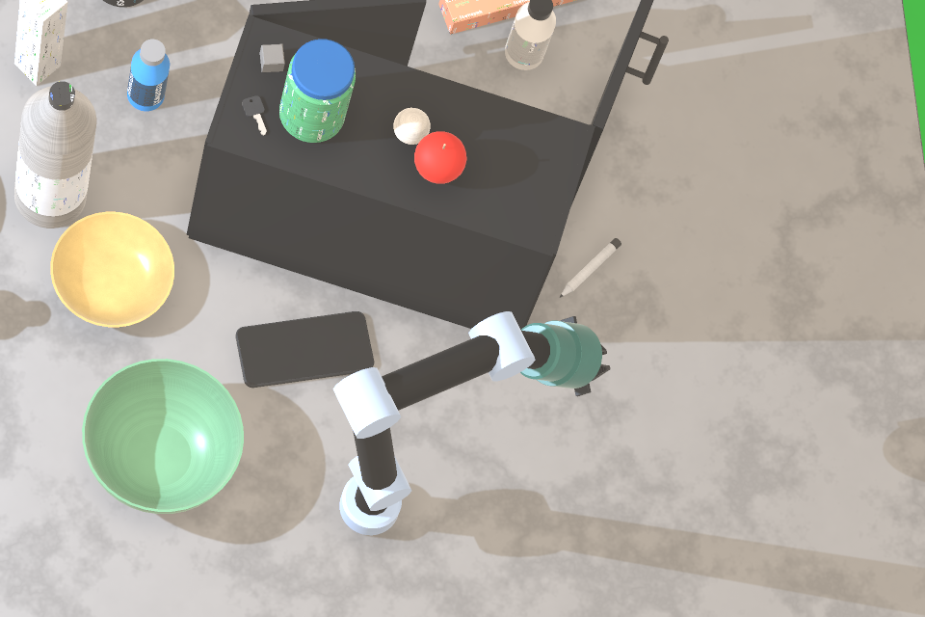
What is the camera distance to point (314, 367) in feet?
16.98

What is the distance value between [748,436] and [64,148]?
0.92 metres

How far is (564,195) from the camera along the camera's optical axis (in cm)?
499.2

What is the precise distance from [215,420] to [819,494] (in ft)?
2.44

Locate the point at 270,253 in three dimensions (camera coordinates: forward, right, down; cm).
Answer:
(519.3, -23.4, -6.7)

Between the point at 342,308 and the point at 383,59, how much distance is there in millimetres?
356

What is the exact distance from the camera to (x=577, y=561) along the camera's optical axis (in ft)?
16.87

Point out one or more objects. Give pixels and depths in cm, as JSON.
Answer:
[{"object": "box", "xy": [39, 38], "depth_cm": 513.8}, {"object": "bottle", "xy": [54, 155], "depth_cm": 499.2}]

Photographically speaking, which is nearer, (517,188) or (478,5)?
(517,188)

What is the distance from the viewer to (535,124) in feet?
16.47

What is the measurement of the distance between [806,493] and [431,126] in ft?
2.19

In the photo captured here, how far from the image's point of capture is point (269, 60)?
4.97m

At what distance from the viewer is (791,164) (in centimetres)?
536.8

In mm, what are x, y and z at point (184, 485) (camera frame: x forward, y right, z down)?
(5103, -332, 211)

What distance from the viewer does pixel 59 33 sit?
5174 millimetres

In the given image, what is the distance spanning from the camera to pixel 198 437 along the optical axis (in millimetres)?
5126
